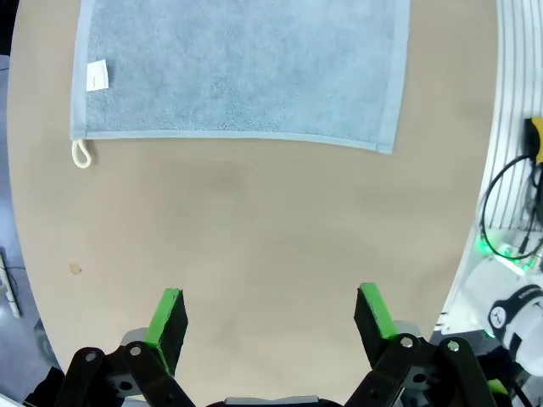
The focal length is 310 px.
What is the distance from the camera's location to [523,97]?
406mm

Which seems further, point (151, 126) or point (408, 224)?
point (408, 224)

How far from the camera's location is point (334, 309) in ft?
1.172

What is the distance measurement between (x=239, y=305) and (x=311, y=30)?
31.2 cm

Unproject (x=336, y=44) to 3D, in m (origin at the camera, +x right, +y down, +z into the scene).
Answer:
(0.064, -0.161, 0.266)

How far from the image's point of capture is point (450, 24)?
10.01 inches

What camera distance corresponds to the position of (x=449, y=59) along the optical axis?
268 mm

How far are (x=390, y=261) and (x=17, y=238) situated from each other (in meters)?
1.833

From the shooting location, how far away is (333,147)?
0.979 feet

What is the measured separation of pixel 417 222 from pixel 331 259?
0.354ft

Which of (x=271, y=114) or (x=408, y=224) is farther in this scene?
(x=408, y=224)

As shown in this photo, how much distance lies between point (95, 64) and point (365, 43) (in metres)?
0.279

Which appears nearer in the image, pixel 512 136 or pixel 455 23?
pixel 455 23

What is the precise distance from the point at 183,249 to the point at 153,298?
8.5 cm

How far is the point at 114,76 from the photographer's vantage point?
270mm

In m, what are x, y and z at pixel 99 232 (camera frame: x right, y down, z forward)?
(-0.201, 0.028, 0.324)

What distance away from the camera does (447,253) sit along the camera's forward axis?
0.338 meters

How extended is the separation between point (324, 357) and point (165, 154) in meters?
0.325

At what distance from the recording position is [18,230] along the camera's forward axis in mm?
323

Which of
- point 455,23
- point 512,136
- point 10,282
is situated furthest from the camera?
point 10,282

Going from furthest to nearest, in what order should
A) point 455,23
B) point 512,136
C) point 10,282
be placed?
point 10,282
point 512,136
point 455,23

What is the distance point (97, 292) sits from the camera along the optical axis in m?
0.349

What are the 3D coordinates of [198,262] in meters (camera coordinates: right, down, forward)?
(-0.081, 0.060, 0.335)
